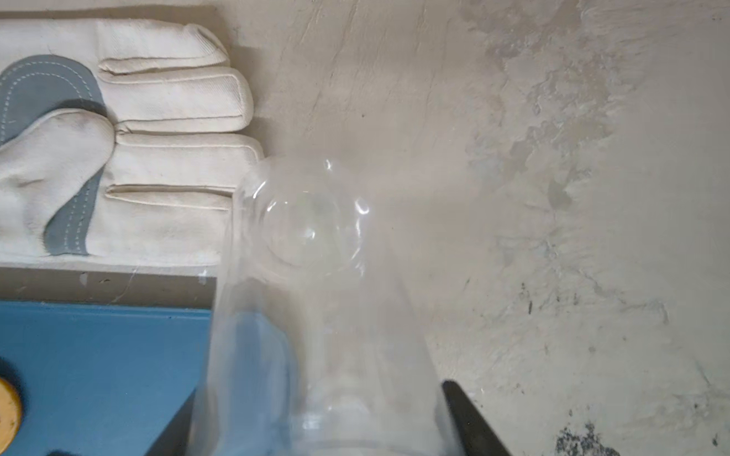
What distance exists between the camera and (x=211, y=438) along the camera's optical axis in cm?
6.5

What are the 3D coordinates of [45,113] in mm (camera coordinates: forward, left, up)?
(191, 186, 62)

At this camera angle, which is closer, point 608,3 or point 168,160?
point 168,160

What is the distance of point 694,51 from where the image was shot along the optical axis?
0.28m

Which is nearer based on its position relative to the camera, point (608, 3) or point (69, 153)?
point (69, 153)

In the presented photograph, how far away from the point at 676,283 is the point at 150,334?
34.3 centimetres

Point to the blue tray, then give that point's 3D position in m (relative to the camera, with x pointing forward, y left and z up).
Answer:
(80, 335), at (0.207, 0.169, -0.060)

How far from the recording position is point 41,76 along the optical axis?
190 mm

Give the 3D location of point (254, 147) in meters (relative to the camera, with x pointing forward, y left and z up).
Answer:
(0.207, 0.065, 0.044)

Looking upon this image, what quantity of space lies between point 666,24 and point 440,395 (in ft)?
1.00

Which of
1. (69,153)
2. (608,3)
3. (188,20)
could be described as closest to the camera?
(69,153)

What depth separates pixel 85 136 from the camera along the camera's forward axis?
18.9cm

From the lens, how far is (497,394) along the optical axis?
0.859 feet

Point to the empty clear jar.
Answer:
[310,313]

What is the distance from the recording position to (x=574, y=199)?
0.27m

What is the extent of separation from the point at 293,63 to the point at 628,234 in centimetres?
24.5

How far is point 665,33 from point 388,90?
0.20 m

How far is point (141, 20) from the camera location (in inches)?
7.61

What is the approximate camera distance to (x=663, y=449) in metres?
0.28
